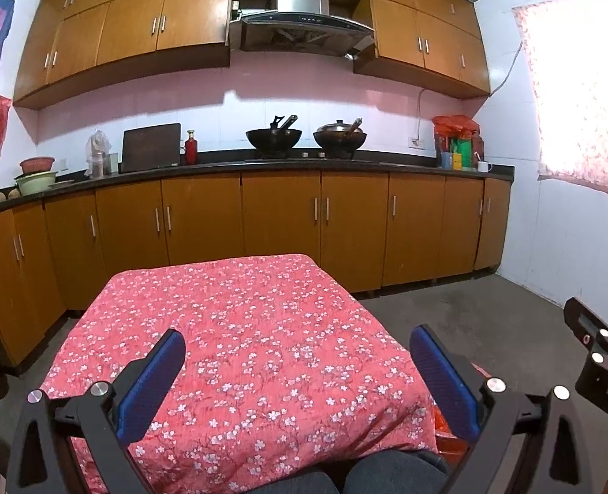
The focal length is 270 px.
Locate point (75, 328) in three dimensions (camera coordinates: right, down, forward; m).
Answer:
(-0.418, 0.147, 0.349)

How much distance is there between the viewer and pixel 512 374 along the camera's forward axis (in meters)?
0.793

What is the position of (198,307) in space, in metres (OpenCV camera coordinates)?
(-0.195, 0.111, 0.469)

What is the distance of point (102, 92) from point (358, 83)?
1.868m

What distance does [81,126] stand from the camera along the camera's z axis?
131.2 cm

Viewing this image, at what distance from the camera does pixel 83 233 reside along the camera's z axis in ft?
3.412

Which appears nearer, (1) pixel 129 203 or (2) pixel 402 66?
(1) pixel 129 203

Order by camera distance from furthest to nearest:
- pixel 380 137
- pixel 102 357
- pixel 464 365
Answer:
1. pixel 380 137
2. pixel 102 357
3. pixel 464 365

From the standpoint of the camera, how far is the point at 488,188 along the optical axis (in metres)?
1.524

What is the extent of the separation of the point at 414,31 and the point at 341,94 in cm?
74.5

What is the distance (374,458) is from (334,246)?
45.62 inches

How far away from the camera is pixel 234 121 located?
5.237 feet

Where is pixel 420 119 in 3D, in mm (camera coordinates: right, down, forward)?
(942, -1029, 1882)

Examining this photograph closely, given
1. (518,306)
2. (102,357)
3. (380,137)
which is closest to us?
(102,357)

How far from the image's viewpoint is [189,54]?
3.872ft

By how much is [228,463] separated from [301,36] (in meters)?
1.873

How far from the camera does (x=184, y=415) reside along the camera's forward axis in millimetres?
232

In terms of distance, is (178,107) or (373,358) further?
(178,107)

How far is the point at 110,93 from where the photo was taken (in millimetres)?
1310

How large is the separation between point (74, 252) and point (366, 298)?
5.468 feet

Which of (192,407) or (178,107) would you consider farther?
(178,107)

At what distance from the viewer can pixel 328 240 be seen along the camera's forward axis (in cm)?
136.3

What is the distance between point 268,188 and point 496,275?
1.854m
